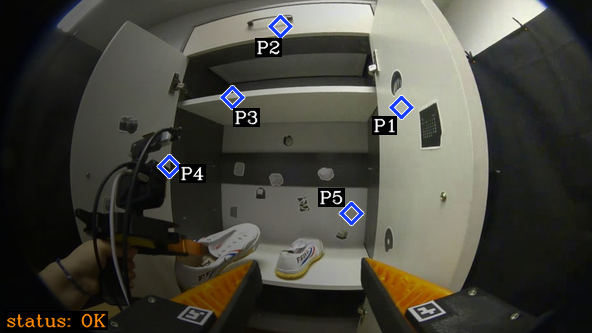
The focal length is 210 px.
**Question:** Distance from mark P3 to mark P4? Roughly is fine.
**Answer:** 249 mm.

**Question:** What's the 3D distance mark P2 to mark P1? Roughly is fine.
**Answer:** 412 mm.

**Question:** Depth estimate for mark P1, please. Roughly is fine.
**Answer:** 238 mm.

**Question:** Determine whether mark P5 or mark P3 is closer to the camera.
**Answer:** Mark P3.

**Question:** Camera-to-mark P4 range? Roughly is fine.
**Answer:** 447 mm.

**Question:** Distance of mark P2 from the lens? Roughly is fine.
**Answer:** 418 mm.

